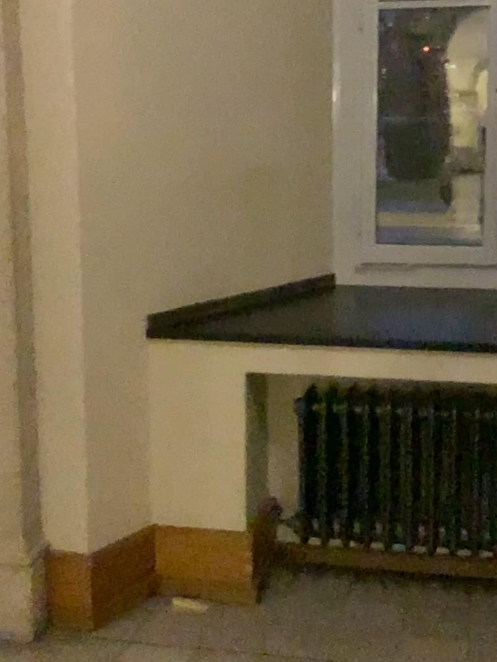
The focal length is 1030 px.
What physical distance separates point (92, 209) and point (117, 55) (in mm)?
485

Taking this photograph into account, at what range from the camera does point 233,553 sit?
3.45m

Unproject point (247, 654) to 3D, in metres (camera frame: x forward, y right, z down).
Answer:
(3.10, 0.00, 0.94)

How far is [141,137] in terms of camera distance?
3.31 metres

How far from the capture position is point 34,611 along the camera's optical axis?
10.6ft

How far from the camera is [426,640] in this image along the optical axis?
124 inches

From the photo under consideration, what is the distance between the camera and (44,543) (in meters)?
3.26

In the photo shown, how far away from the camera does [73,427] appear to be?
10.5 feet

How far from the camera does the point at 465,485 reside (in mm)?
3498

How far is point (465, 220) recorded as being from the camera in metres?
4.11

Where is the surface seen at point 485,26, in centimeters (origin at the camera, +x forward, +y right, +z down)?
(394, 93, -119)

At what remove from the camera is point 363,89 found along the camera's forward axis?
13.3ft

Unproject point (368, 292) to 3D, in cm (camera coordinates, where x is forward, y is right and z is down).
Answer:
(414, 48, -16)
